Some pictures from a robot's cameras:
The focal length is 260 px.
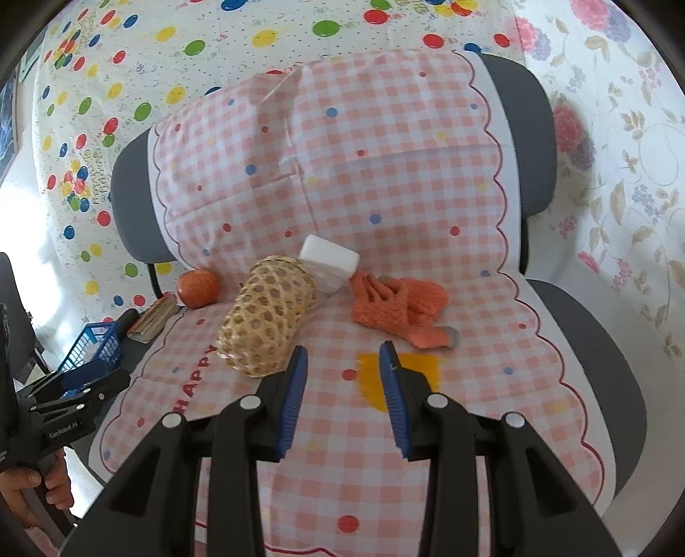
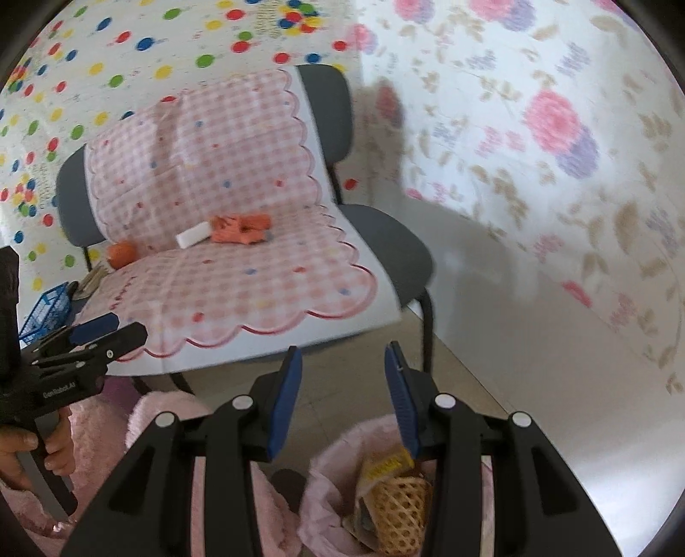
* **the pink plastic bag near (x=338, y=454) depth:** 0.33 m
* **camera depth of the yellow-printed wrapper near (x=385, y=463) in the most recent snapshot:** 0.34 m
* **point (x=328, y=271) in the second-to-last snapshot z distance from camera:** 0.32 m
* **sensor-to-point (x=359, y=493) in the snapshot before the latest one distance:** 0.15 m
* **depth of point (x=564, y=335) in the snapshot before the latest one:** 0.22 m
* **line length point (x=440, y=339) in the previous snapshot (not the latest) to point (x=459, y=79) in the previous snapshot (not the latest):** 0.34 m
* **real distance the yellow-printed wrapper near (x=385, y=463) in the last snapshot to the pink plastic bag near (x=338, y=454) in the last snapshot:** 0.08 m
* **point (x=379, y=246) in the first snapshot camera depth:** 0.37 m
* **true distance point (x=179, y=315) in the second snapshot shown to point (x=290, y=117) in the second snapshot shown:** 0.44 m
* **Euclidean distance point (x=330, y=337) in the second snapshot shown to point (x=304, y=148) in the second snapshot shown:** 0.42 m
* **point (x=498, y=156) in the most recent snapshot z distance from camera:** 0.39 m
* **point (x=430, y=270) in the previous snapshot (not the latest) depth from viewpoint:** 0.38 m
